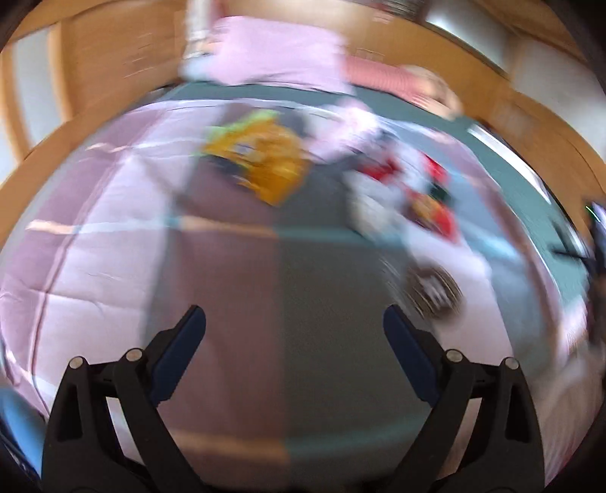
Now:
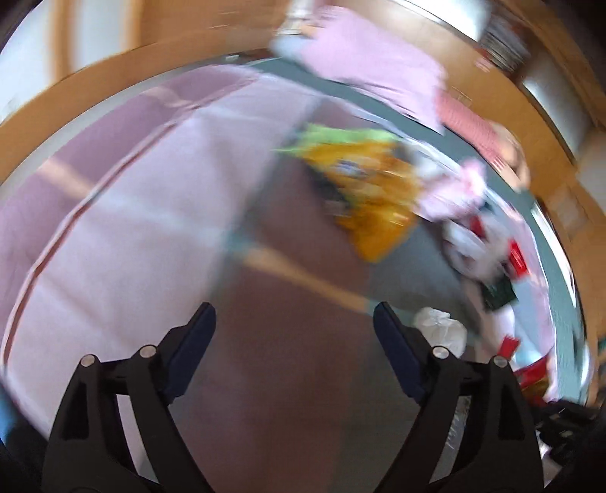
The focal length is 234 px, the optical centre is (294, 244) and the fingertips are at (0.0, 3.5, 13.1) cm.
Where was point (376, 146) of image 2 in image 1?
[258, 123]
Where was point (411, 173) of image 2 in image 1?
[293, 131]
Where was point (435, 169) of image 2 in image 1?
[323, 122]
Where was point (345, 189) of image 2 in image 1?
[242, 163]
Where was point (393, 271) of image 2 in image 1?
[297, 205]
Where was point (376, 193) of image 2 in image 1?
[263, 156]
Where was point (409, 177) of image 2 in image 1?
[288, 135]
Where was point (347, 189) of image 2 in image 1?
[242, 162]
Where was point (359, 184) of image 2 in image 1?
[249, 155]
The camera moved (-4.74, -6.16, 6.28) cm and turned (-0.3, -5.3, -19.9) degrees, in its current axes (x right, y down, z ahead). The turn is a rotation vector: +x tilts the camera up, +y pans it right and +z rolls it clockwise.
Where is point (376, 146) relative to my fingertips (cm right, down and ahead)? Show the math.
Match in image 1: (258, 123)
Lens distortion: too large to triangulate
Depth by eye ≈ 20.3 cm
Right of the camera ≈ 8.1 cm
Down from the camera ≈ -9.5 cm
From the fingertips = (right, down, depth) − fingertips = (8.1, -9.5, 20.3) − (0.0, 3.5, 13.1) = (8.1, -13.0, 7.2) cm
Is that point where the fingertips would close? no
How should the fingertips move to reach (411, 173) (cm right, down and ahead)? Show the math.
Match in image 1: (293, 131)
Lens distortion: too large to triangulate
Depth by eye ≈ 19.1 cm
Right of the camera ≈ 11.0 cm
Down from the camera ≈ -6.6 cm
From the fingertips = (right, down, depth) − fingertips = (11.0, -6.6, 19.1) − (0.0, 3.5, 13.1) = (11.0, -10.1, 6.0) cm
Is that point where the fingertips would close? no
